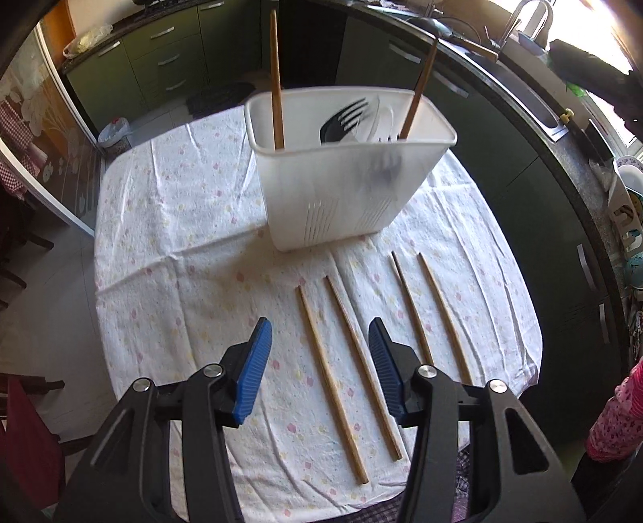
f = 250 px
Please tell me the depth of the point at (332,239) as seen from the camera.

about 273 mm

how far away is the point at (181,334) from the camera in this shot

about 228 mm

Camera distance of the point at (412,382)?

about 73 mm

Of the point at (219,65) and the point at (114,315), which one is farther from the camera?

the point at (219,65)

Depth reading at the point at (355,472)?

about 197 mm

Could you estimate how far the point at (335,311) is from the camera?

about 255 mm

